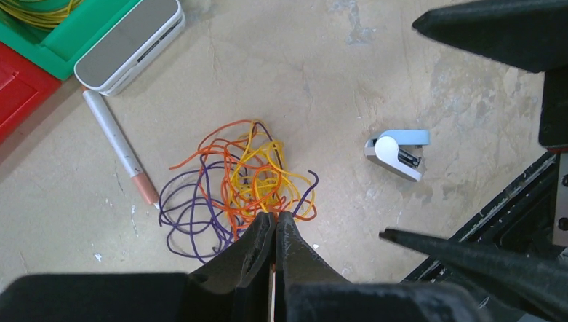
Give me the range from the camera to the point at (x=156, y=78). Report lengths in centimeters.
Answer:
Approx. 30.2 centimeters
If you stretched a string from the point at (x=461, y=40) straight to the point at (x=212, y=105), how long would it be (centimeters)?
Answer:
Approx. 23.0 centimeters
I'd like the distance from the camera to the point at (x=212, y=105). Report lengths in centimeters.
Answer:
Approx. 31.1 centimeters
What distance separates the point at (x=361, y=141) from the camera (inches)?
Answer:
Approx. 13.2 inches
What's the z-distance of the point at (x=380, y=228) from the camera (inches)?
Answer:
Approx. 13.5 inches
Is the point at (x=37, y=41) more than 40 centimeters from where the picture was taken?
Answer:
No
